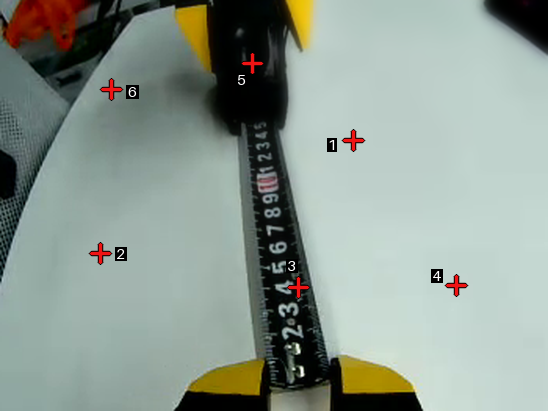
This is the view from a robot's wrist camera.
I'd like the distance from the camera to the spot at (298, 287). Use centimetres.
13.7
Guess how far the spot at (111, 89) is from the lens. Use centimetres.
29.1
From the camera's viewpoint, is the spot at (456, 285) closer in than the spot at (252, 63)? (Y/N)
Y.
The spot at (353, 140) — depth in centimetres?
20.9
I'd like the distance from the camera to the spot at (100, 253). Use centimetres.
17.4
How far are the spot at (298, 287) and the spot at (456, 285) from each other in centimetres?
7.9
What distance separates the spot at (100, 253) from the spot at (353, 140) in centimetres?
17.2
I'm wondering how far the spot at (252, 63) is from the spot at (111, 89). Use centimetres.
18.5
